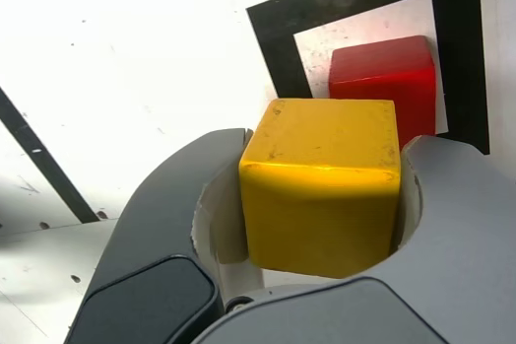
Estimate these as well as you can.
### If the arm swaps the places of the narrow black strip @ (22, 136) and the red cube @ (393, 70), which way does the red cube @ (393, 70) travel in the image, left or right?
Left.

### Suppose the narrow black strip stays put and the red cube @ (393, 70) gets nudged toward it. Seen from the camera, does the red cube @ (393, 70) slide left or right?
Left.

